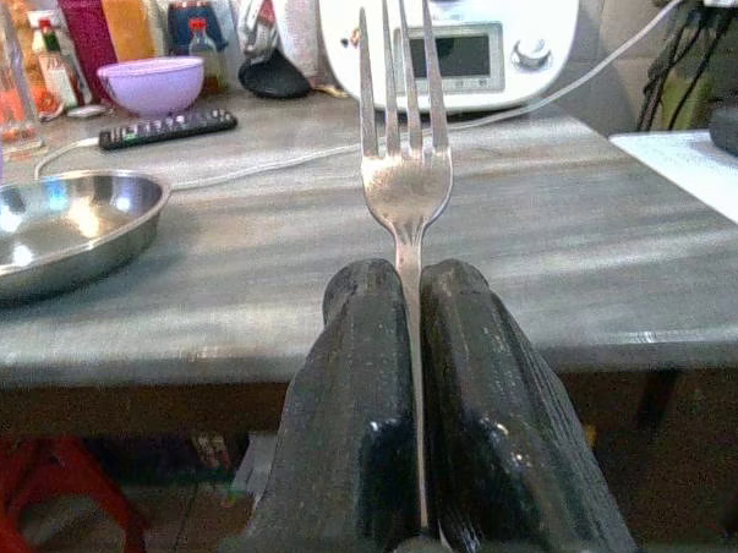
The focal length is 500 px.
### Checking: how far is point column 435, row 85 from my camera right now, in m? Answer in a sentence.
The camera sees point column 435, row 85 at a depth of 0.147m.

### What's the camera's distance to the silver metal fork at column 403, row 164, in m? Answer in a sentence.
The estimated depth of the silver metal fork at column 403, row 164 from the camera is 0.124m.

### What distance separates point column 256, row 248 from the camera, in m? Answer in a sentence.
The camera sees point column 256, row 248 at a depth of 0.313m.

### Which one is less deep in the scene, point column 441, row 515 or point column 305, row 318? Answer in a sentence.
Out of point column 441, row 515 and point column 305, row 318, closest to the camera is point column 441, row 515.

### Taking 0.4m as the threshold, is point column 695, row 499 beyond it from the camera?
no

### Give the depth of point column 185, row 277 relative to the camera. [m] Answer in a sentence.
The depth of point column 185, row 277 is 0.288m.

